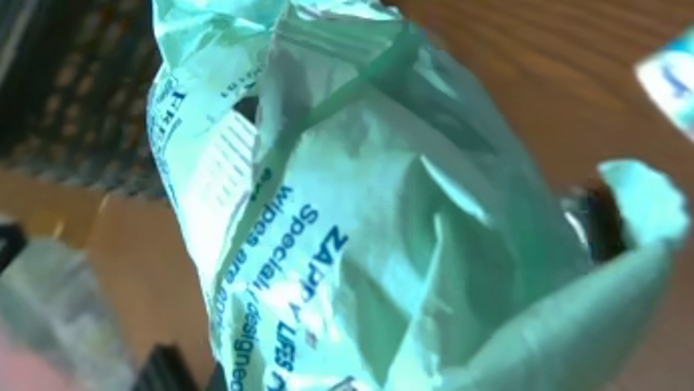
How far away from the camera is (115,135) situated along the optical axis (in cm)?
53.3

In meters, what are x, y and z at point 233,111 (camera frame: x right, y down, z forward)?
(-0.014, -0.010, 0.079)

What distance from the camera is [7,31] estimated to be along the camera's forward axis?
2.259ft

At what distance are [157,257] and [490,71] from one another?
47.5 centimetres

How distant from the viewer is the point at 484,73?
1.607ft

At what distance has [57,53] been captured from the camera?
0.470m

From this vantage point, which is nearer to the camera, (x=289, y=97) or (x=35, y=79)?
(x=289, y=97)

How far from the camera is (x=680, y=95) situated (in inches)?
13.81

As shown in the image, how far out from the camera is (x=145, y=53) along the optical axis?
0.516 m

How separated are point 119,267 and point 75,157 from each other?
35.6 cm

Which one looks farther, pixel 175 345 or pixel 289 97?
pixel 175 345

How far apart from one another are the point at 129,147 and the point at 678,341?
42.2 centimetres

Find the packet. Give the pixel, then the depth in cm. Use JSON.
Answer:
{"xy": [339, 255], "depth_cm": 6.9}

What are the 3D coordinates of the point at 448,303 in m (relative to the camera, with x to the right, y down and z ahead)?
(0.010, 0.011, 0.069)

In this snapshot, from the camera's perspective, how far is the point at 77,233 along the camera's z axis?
95.8cm

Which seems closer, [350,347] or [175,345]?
[350,347]

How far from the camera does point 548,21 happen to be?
46.4cm
